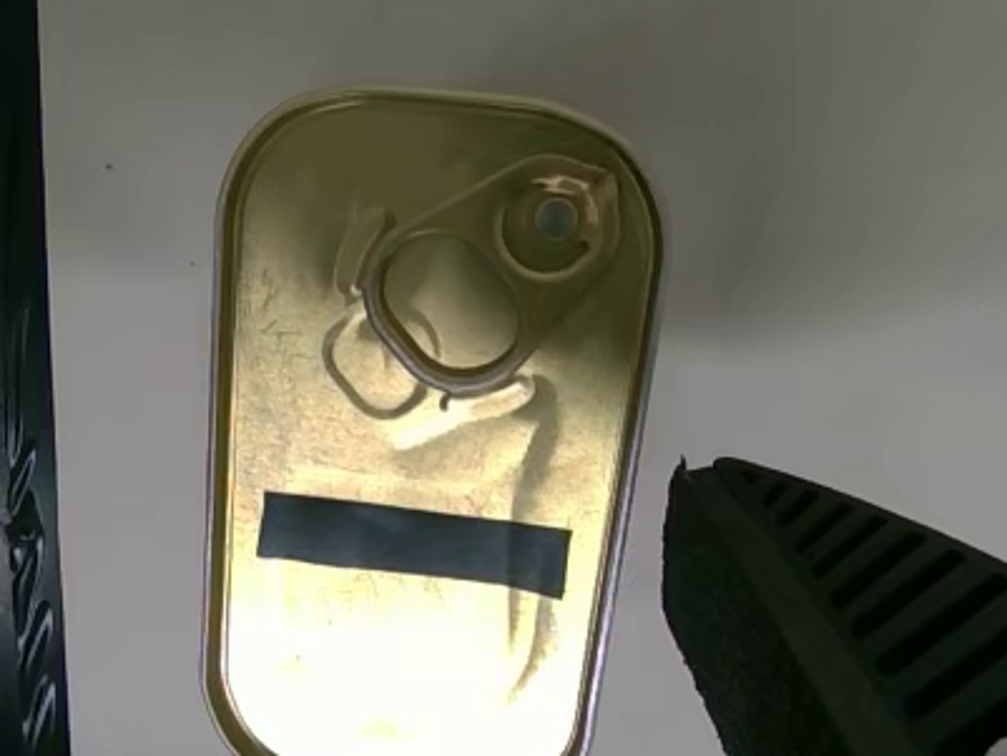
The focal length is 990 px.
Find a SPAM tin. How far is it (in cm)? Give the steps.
Location: (400, 694)
Endpoints: (211, 440), (634, 470)
Apparent size = sqrt((634 - 211)^2 + (470 - 440)^2) = 424 px
Real size: about 5.7 cm
Depth = focal length * real size / apparent size = 990 * 5.7 / 424 = 13.3 cm
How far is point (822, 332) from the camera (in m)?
0.163
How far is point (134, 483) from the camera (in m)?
0.195
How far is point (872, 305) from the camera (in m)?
0.160
